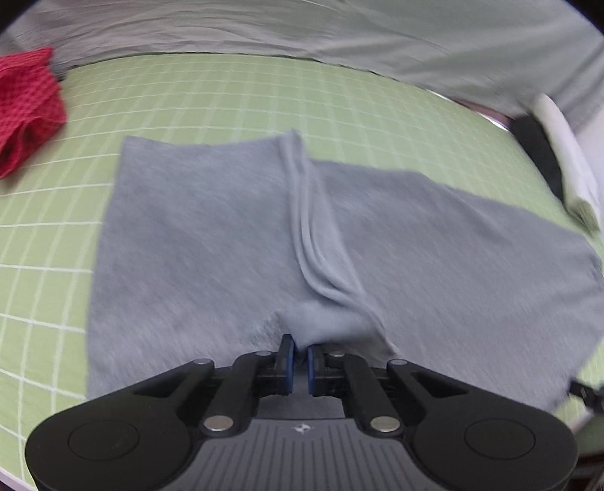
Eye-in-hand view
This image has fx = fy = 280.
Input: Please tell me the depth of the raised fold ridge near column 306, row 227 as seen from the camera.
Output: Around 0.207 m.
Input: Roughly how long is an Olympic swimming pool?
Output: An Olympic swimming pool is 50 metres long.
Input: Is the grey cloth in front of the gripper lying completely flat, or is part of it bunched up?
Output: Part of it is bunched up
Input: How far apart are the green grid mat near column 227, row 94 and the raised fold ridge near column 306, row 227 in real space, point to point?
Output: Estimated: 0.264 m.
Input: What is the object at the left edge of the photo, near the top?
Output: A crumpled red cloth
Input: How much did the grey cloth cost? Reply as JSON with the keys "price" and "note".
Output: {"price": null, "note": "The photo doesn't show what the cloth cost, so I can't tell."}
